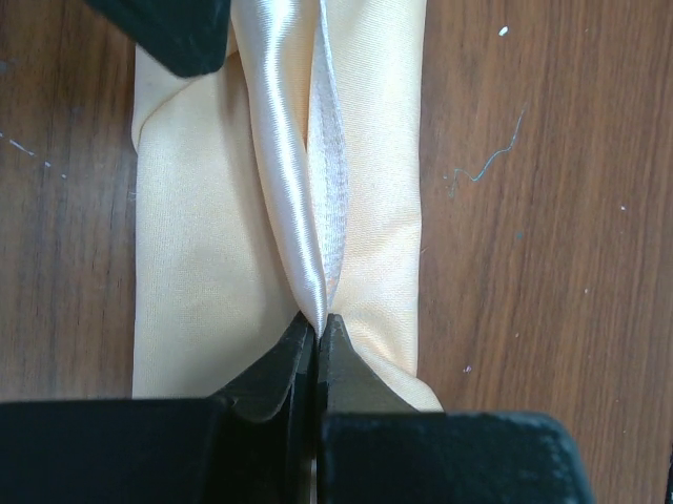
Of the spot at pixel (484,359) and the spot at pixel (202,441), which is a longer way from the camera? It would be the spot at pixel (484,359).
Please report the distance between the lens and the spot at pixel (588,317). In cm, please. Maybe 20.9 centimeters.
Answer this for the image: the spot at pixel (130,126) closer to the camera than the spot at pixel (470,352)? yes
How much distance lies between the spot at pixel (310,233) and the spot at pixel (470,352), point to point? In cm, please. Looks like 9.9 centimeters.
